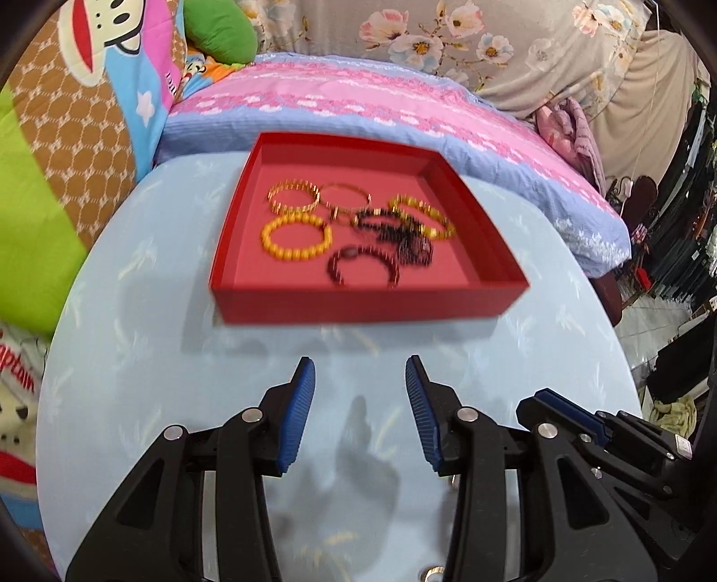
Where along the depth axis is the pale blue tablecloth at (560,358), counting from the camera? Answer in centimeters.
22.3 cm
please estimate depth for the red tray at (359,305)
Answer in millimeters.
181 mm
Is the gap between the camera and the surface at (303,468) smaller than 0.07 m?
no
